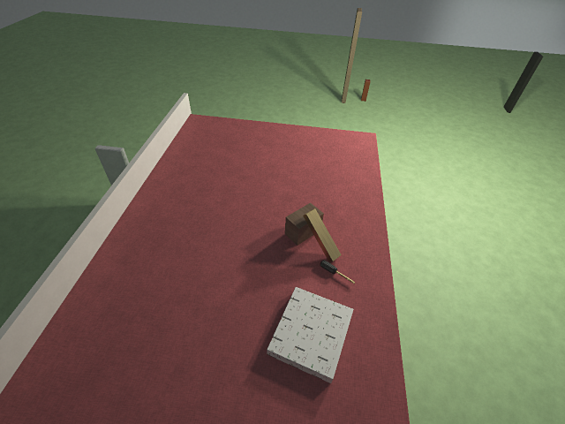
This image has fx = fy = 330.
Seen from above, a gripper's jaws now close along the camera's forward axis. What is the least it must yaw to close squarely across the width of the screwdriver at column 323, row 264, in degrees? 38°.
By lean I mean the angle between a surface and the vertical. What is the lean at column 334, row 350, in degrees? 90°.
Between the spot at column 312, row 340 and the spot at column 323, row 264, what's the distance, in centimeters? 25.7 centimeters.
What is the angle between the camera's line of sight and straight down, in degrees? 44°.
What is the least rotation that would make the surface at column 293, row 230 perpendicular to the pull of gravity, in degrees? 89°.
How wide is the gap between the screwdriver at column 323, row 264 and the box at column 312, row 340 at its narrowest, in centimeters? 9.6 centimeters.
